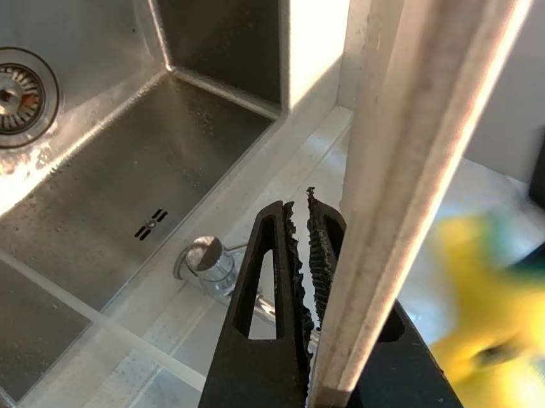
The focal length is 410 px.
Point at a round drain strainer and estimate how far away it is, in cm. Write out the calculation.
Pixel: (8, 84)
Opposite edges: (7, 47), (7, 147)
Size in pixels = 147 - 47 = 100 px
Actual size ≈ 11.4 cm
Depth = focal length * actual size / size in pixels = 410 * 11.4 / 100 = 46.7 cm
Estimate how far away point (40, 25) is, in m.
0.461
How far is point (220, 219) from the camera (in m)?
0.571
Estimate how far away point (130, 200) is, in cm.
53.5
